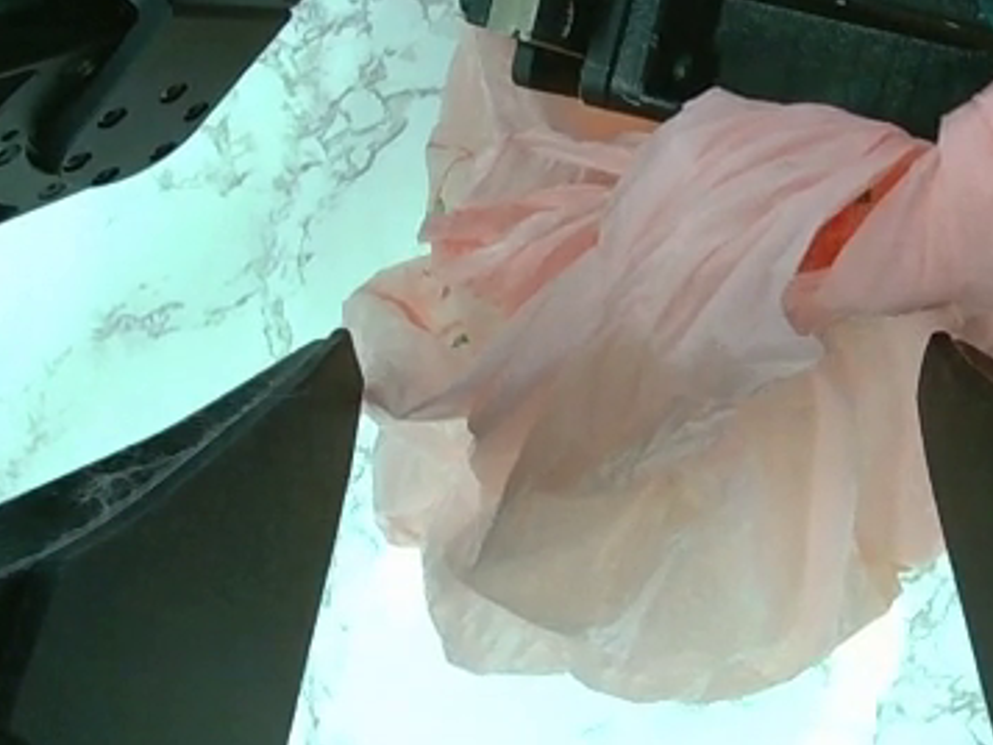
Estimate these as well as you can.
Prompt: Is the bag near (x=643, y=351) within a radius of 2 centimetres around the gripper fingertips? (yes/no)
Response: Yes.

